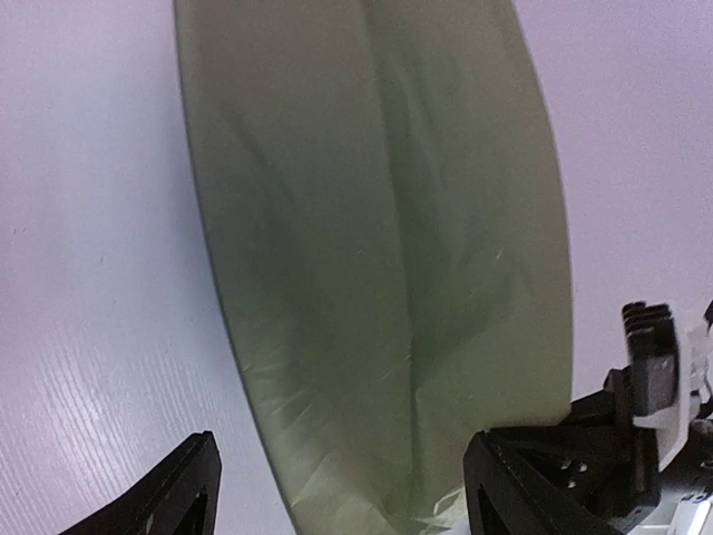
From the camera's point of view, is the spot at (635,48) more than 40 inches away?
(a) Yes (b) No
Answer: b
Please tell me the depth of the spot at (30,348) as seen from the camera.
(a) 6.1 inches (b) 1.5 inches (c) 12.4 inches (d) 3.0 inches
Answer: a
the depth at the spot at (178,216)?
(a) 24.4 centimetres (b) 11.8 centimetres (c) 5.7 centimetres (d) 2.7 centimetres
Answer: a
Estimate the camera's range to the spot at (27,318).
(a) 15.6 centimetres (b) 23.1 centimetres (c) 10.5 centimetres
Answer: a
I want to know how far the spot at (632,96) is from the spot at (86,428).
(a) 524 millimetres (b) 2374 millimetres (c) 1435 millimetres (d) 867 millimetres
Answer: d
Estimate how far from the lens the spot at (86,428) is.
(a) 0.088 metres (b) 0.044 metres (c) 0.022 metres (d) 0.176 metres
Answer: d
